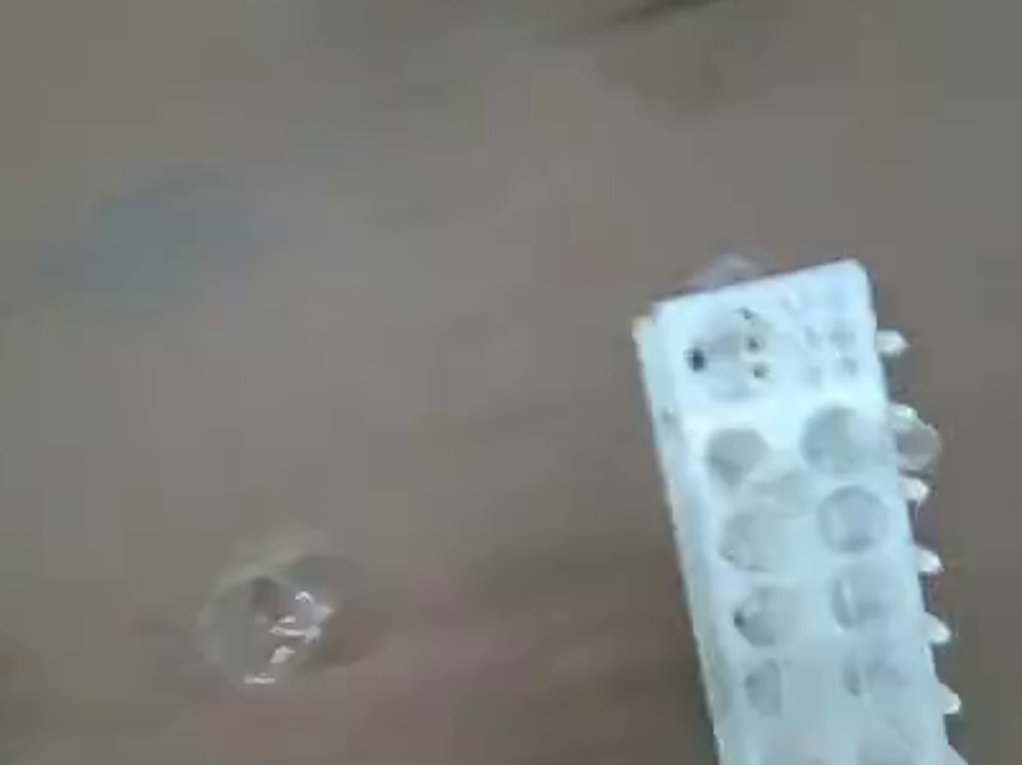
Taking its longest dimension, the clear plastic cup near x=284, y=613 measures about 80 millimeters.
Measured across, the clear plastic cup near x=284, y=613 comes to 56 millimeters.
